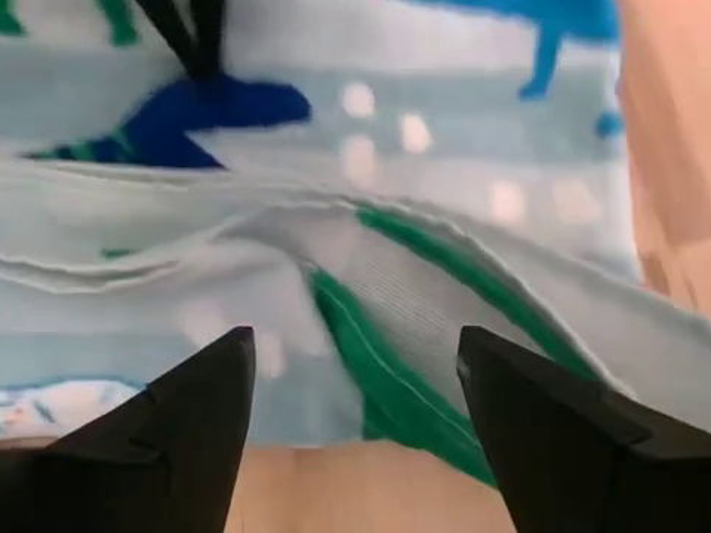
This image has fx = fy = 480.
- What's the depth of the surface at column 85, row 304 in this frame? Answer in inches.
- roughly 7.4 inches
- What's the depth of the surface at column 305, row 31 in this frame? Answer in inches.
- roughly 8.8 inches
- What's the depth of the surface at column 21, row 409 in this frame? Answer in inches.
- roughly 7.0 inches
- What's the depth of the surface at column 545, row 373 in this frame? Answer in inches.
- roughly 3.3 inches
- What's the depth of the surface at column 175, row 419 in this frame? Answer in inches.
- roughly 2.4 inches
- What's the depth of the surface at column 258, row 39 in this frame? Answer in inches.
- roughly 8.6 inches
- Does the gap between the lens and the surface at column 177, row 108 exceed 6.1 inches? Write 1 for yes and 0 for no.
- 1
